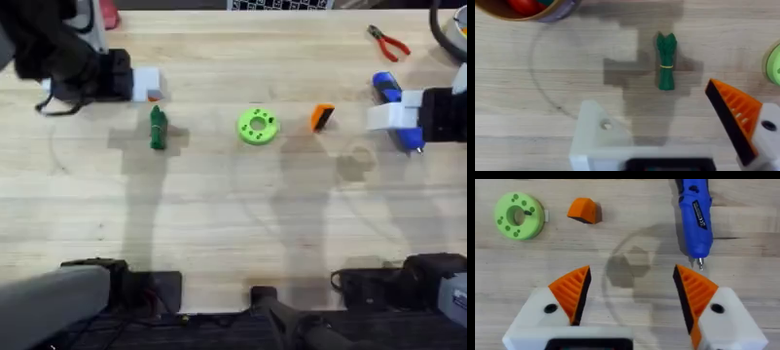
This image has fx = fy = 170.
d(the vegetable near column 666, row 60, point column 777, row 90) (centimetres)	22.5
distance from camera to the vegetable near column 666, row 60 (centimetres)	30.2
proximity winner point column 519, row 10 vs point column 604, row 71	point column 519, row 10
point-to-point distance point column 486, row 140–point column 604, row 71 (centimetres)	26.9
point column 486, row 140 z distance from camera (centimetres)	34.0
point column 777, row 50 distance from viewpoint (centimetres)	31.3
